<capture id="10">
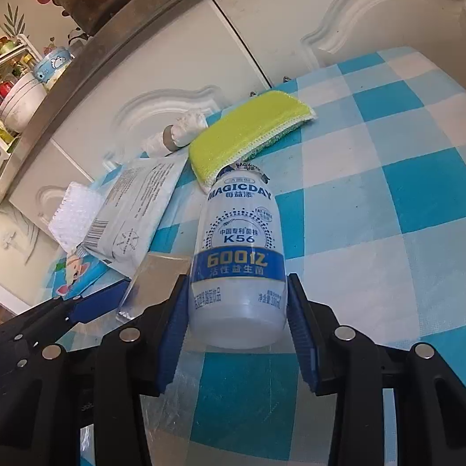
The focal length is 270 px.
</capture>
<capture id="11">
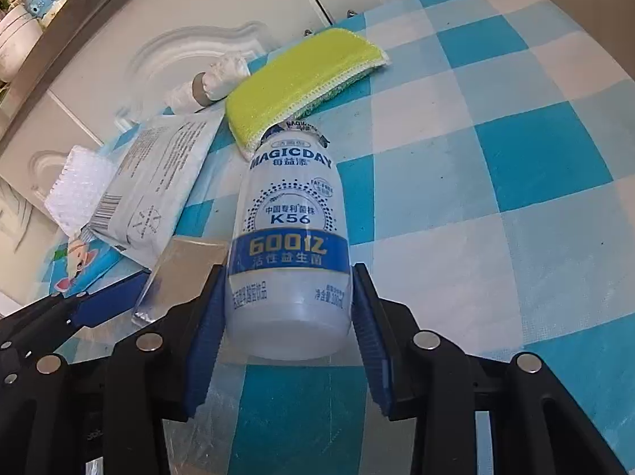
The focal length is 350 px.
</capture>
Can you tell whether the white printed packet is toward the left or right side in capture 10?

Left

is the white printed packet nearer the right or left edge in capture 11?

Left

